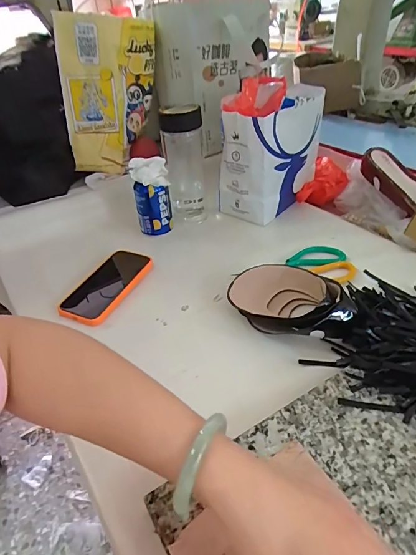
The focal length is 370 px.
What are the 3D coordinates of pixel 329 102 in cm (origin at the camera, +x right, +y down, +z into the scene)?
(37.8, -54.6, 115.9)

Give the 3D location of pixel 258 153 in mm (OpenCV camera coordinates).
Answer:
(90, -222, 664)

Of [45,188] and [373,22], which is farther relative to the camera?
[373,22]

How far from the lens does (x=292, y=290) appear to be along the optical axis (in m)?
0.55

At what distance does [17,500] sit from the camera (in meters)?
1.05

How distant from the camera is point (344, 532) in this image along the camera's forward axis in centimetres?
22.3

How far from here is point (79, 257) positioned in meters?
0.72

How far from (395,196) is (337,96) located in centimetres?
55.5

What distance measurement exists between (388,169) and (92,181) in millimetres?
626

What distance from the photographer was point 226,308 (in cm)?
56.8

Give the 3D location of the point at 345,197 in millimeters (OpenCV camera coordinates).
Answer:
(303, -174, 815)

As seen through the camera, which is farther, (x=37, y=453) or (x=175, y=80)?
(x=37, y=453)

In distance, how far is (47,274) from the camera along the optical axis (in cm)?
73.3

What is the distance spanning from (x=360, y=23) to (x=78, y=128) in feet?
2.89

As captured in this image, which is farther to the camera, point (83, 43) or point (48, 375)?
point (83, 43)

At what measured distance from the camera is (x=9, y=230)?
710 millimetres

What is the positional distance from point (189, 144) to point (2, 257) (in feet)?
1.37

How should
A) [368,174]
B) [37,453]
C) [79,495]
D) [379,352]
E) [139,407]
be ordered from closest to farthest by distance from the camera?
[139,407] → [379,352] → [368,174] → [79,495] → [37,453]

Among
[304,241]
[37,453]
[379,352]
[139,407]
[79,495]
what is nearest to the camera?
[139,407]

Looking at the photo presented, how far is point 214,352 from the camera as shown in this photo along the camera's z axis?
0.50m

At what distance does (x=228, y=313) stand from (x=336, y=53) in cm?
102.4

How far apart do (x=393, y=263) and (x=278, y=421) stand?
377 mm

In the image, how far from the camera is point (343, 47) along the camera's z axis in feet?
3.71
